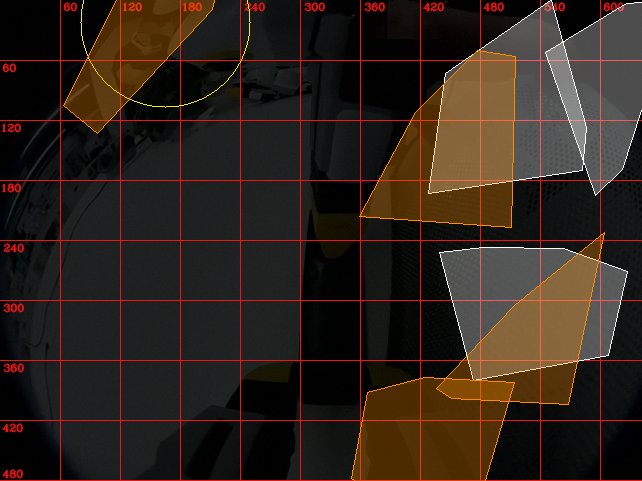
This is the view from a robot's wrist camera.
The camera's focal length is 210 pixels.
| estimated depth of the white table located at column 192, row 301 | 15 centimetres |
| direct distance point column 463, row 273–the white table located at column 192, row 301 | 20 centimetres |
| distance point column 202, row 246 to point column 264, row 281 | 8 centimetres |
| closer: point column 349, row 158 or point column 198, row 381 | point column 349, row 158 |
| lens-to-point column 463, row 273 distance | 11 centimetres |
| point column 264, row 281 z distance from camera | 15 centimetres |
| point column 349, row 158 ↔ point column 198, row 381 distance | 17 centimetres |
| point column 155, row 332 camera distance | 13 centimetres |
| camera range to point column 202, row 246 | 18 centimetres |
